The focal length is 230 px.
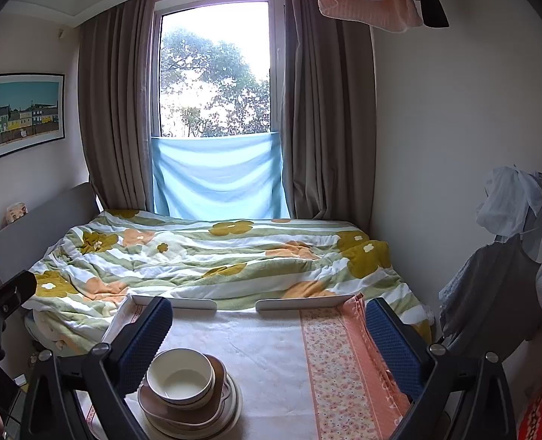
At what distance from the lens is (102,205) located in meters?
1.476

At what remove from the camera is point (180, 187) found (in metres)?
1.688

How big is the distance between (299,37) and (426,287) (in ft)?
5.247

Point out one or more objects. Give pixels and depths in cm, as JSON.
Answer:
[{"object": "bowl", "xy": [180, 373], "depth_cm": 33.1}, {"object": "white raised back rail", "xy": [295, 303], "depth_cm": 57.1}, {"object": "orange floral cloth strip", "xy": [342, 372], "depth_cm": 39.0}]

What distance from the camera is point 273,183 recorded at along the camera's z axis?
173.5cm

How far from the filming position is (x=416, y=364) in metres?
0.061

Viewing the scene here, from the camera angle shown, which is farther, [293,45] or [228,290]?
[293,45]

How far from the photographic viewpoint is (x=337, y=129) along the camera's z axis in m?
1.374

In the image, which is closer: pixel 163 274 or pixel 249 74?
pixel 163 274

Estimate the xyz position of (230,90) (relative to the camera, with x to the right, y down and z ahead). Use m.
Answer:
(-0.292, -0.964, 1.493)

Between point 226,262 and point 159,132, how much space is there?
1174 mm

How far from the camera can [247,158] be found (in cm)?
165.8

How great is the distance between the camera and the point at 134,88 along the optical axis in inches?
47.70

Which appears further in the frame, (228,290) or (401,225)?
(401,225)

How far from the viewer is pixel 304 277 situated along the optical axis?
3.206ft

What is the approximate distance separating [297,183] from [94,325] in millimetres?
1468

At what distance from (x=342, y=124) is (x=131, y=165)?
149.1 centimetres

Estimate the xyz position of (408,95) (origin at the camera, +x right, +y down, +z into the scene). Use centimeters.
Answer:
(73.5, -68.0, 93.9)
